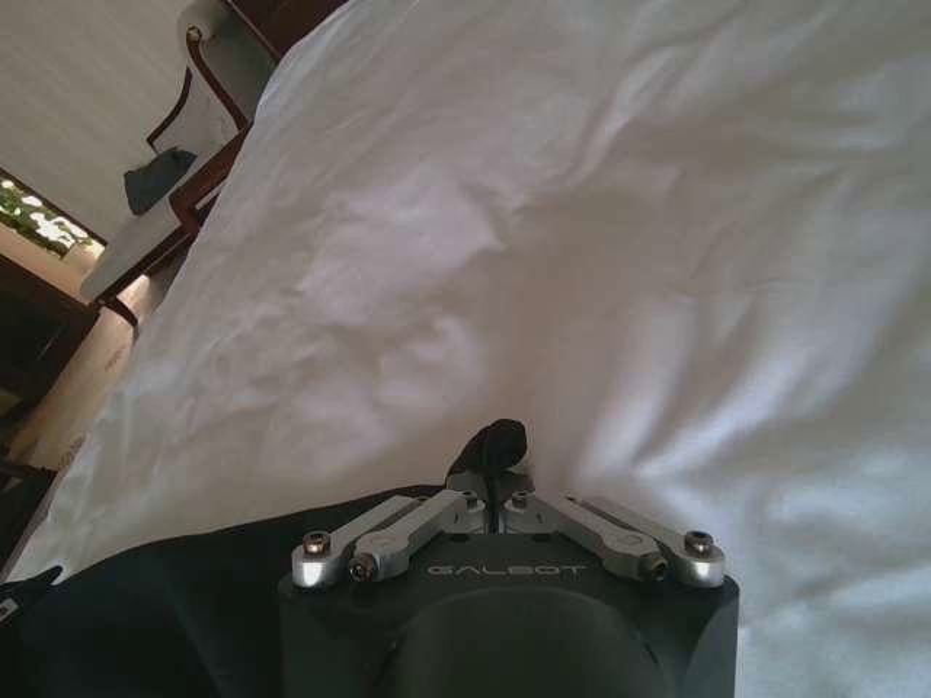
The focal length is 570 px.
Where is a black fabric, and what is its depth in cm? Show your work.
Location: (147, 182)
Opposite edges: (128, 198), (183, 151)
Apparent size = √((183 - 128)² + (198 - 151)²) = 72 px
Physical size ≈ 44.0 cm
Distance = focal length · physical size / apparent size = 570 · 44.0 / 72 = 348.3 cm
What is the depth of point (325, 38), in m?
1.19
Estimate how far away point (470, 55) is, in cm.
56.6
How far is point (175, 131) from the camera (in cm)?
335.2
